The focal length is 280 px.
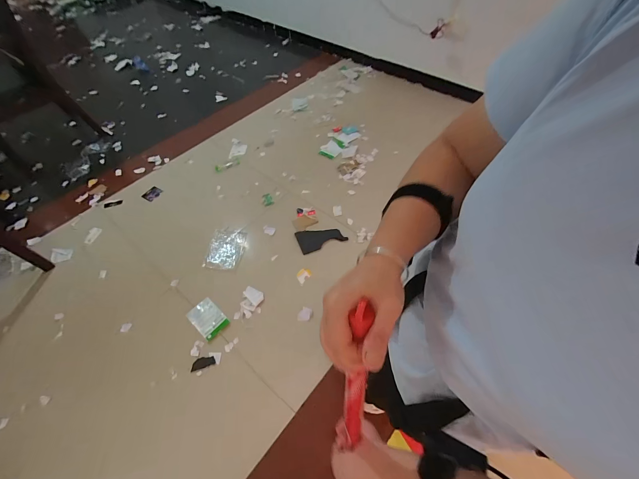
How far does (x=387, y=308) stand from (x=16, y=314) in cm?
170.1

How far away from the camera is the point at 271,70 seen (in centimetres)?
221.6

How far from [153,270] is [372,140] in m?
1.45

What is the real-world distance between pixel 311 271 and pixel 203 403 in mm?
668

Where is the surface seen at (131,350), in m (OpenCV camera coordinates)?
(-0.774, 0.459, 1.136)

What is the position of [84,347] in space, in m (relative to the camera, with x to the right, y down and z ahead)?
(-0.967, 0.445, 1.133)

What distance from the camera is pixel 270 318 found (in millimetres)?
1198

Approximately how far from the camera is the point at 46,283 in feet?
4.26

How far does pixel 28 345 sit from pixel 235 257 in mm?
868

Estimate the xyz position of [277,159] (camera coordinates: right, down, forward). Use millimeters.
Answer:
(-258, -491, 1695)

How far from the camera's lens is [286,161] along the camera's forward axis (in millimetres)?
1687

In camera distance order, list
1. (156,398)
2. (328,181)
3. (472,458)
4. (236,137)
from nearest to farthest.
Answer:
(472,458)
(156,398)
(328,181)
(236,137)

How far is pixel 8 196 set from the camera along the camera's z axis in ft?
5.20

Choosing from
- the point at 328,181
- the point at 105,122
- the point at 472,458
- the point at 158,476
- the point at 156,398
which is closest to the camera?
the point at 472,458

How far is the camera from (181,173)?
1.66 meters

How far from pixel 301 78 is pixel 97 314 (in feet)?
6.74

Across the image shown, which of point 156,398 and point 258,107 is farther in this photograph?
point 258,107

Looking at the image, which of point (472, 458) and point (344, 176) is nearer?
point (472, 458)

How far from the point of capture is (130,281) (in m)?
1.30

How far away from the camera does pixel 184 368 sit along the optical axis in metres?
1.08

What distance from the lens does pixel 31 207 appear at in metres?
1.54

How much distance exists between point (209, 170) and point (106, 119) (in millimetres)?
1037

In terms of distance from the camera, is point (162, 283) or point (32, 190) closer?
point (162, 283)
